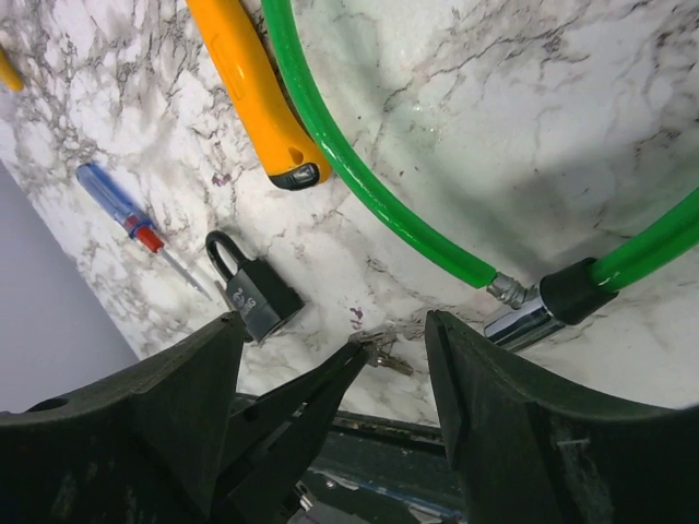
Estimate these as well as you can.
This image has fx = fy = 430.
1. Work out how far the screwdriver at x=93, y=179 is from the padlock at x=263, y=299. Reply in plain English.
The padlock at x=263, y=299 lies at a distance from the screwdriver at x=93, y=179 of about 0.242 metres.
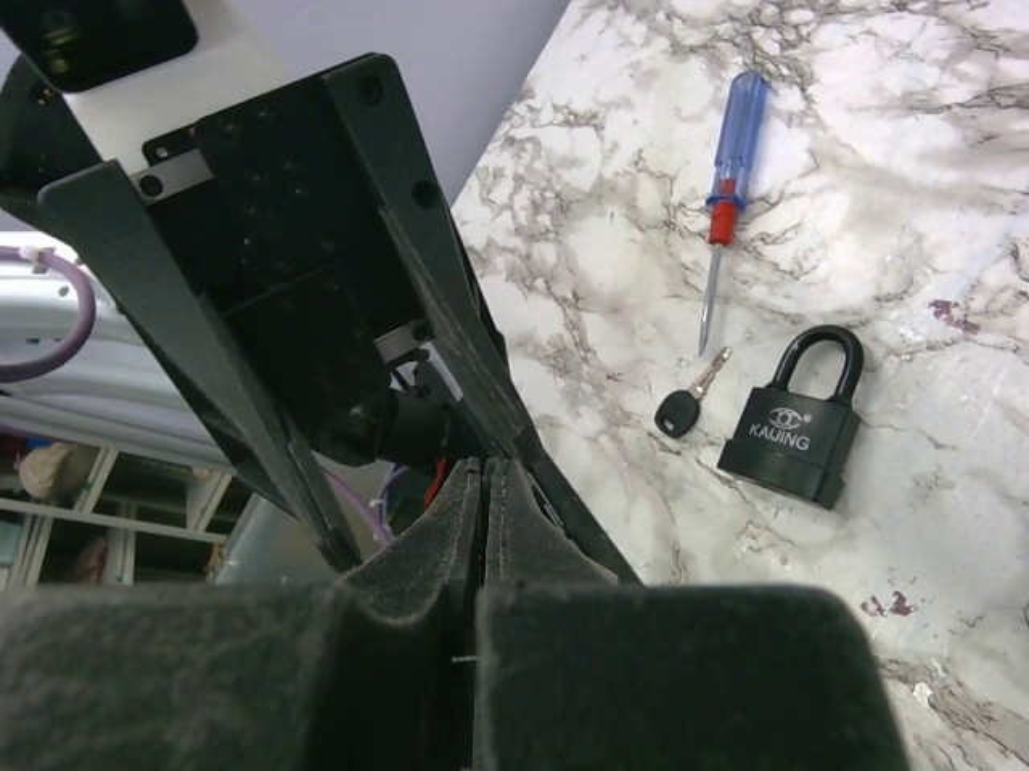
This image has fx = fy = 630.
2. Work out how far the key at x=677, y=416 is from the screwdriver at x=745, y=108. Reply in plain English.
The screwdriver at x=745, y=108 lies at a distance from the key at x=677, y=416 of about 0.202 metres.
